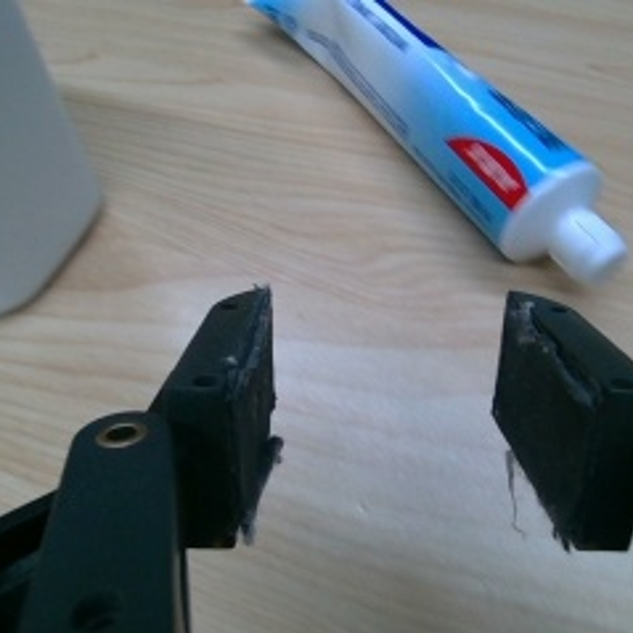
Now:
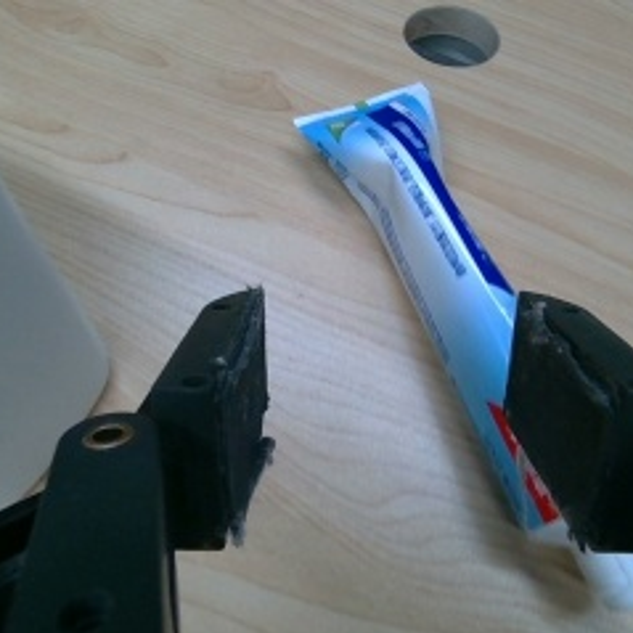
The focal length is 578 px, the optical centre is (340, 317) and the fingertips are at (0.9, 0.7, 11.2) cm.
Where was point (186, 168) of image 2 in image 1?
[150, 56]
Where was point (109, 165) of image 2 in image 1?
[81, 63]
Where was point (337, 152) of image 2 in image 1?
[284, 6]
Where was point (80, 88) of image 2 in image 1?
[46, 15]
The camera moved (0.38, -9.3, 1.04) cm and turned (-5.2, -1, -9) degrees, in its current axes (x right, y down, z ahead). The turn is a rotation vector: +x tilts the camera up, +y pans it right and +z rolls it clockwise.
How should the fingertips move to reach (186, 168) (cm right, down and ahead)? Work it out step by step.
Match in image 1: (150, 56)
Lens distortion: small
With the camera's turn undone = (150, 56) rotated by (5.2, 1, 9) degrees = (201, -36)
Parallax in y = -36 - 168 = -204 px
Pixels from centre = -36 - 317 = -353 px
Depth = (focal length · move down - pixels from centre · move ahead) / parallax = (578 · (-9.3) - (-353) · 1.04) / (-204) = (-5375.4 - (-367.12)) / (-204) = -5008.28 / (-204) = 24.6 cm
Right of the camera = (x - centre x) · depth / focal length = (186 - 340) · 24.6 / 578 = -6.6 cm
Down from the camera = (y - centre y) · depth / focal length = (168 - 317) · 24.6 / 578 = -6.3 cm
From the fingertips = (right, down, depth) - fingertips = (-6.6, -6.3, 24.6) - (0.9, 0.7, 11.2) = (-7.5, -7.0, 13.4) cm
If I closed now, would that point be between the fingertips? no
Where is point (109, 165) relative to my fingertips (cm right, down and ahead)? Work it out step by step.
Match in image 1: (81, 63)
Lens distortion: small
With the camera's turn undone = (81, 63) rotated by (5.2, 1, 9) degrees = (129, -39)
Parallax in y = -39 - 165 = -204 px
Pixels from centre = -39 - 317 = -356 px
Depth = (focal length · move down - pixels from centre · move ahead) / parallax = (578 · (-9.3) - (-356) · 1.04) / (-204) = (-5375.4 - (-370.24)) / (-204) = -5005.16 / (-204) = 24.5 cm
Right of the camera = (x - centre x) · depth / focal length = (109 - 340) · 24.5 / 578 = -9.8 cm
Down from the camera = (y - centre y) · depth / focal length = (165 - 317) · 24.5 / 578 = -6.4 cm
From the fingertips = (right, down, depth) - fingertips = (-9.8, -6.4, 24.5) - (0.9, 0.7, 11.2) = (-10.7, -7.1, 13.3) cm
If I closed now, would that point be between the fingertips? no
